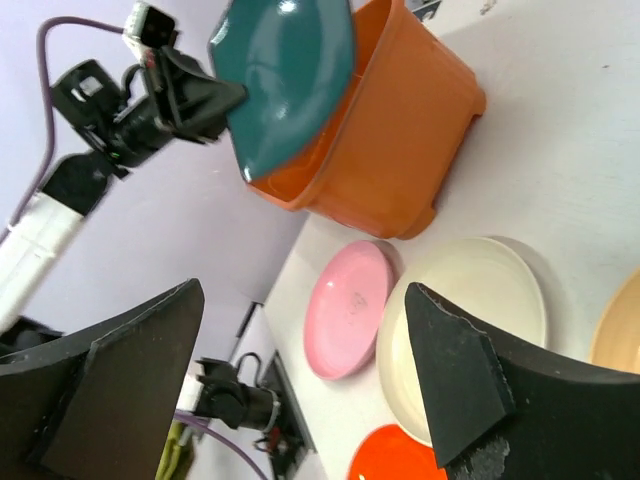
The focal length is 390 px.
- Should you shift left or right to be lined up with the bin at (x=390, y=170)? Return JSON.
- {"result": "right"}
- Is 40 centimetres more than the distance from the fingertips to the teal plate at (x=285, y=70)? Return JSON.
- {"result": true}
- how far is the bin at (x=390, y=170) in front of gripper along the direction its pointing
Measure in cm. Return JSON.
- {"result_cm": 25.7}
